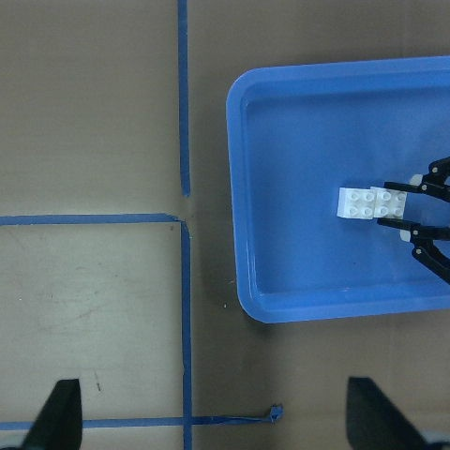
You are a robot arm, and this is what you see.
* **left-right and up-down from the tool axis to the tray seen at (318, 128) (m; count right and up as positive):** 0.133, 0.128
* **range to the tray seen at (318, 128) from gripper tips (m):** 0.381
